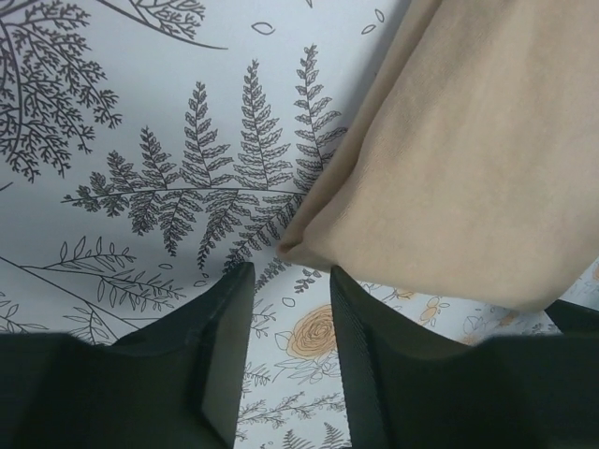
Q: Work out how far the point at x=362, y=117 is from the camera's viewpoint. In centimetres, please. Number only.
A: 13
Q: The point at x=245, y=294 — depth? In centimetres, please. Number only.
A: 13
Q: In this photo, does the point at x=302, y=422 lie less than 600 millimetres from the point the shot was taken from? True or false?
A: true
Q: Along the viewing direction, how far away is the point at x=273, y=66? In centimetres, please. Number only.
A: 11
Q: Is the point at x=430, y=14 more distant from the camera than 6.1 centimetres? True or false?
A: true
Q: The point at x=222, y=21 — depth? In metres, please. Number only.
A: 0.10
